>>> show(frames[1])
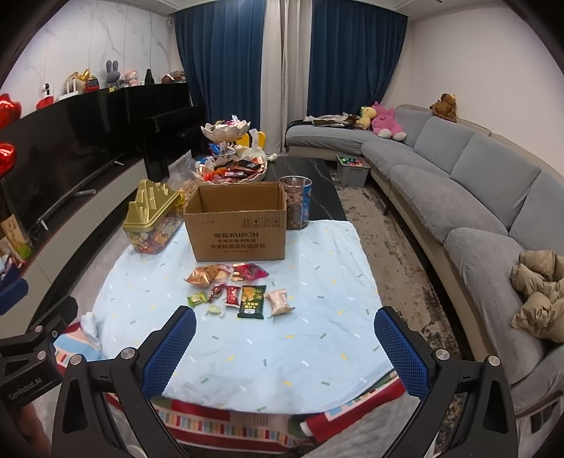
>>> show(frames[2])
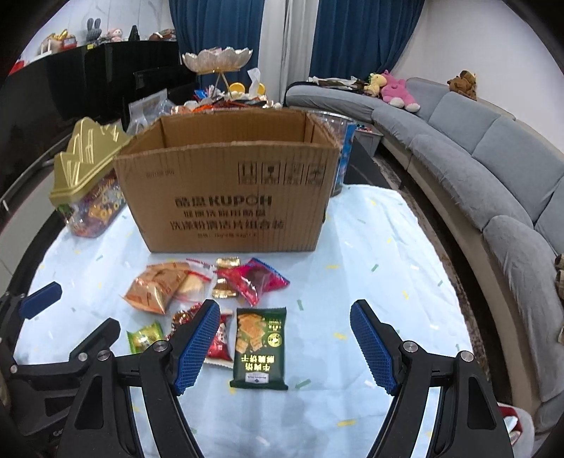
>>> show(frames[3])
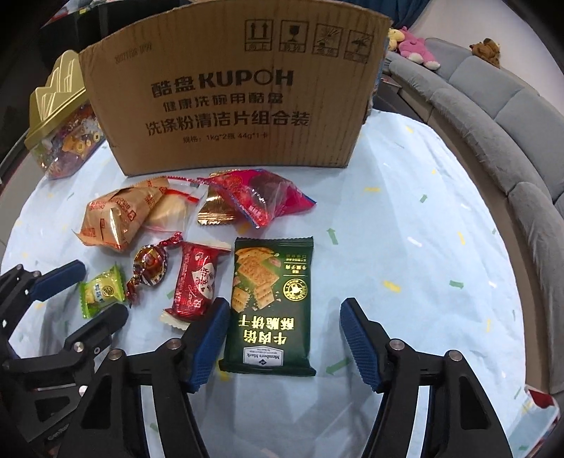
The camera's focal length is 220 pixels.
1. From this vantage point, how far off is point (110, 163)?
0.193 metres
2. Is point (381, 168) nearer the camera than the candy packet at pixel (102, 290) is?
no
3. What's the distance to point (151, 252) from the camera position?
0.121 metres
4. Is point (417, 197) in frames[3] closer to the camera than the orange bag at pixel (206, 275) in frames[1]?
yes
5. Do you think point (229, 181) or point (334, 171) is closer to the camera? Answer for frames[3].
point (229, 181)
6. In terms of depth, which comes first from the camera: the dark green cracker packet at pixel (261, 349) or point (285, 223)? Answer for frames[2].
the dark green cracker packet at pixel (261, 349)
